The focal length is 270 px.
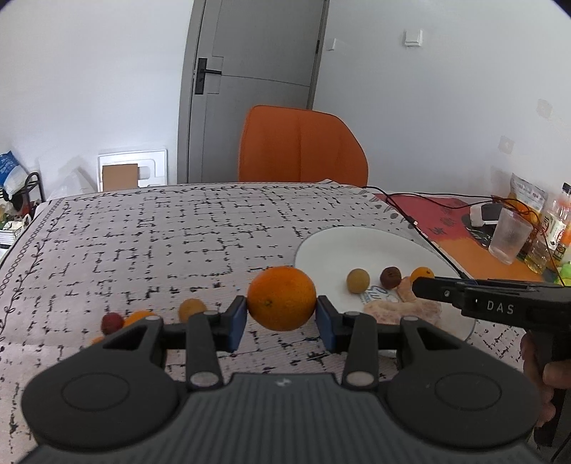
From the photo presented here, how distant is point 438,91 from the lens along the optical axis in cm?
80.2

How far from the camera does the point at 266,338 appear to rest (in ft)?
0.707

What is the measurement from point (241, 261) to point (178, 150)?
1473mm

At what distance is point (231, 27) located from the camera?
1.206 metres

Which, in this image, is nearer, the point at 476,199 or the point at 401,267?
the point at 401,267

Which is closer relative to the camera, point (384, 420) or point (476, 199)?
point (384, 420)

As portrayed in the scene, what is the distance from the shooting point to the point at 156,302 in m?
0.225

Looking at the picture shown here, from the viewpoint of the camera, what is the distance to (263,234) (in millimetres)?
356

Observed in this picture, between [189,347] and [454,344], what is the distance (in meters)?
0.085

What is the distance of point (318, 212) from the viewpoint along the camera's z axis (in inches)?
17.69

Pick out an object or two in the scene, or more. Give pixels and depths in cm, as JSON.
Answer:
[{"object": "white plate", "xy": [357, 250], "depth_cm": 32.4}, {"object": "pale tablecloth", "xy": [160, 243], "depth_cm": 30.5}, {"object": "grey door", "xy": [249, 71], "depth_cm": 141.3}, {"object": "orange chair", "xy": [302, 144], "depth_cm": 83.3}, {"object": "orange fruit", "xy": [281, 298], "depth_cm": 13.5}]

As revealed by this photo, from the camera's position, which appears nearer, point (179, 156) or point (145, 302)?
point (145, 302)

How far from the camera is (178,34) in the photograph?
1119mm

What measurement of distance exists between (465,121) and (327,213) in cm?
74.7

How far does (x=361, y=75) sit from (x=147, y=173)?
138.7cm

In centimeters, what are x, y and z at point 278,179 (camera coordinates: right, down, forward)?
(-1.3, -17.6, 77.6)

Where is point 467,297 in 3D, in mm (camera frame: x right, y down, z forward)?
(118, 37, 137)

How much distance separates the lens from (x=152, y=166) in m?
1.473
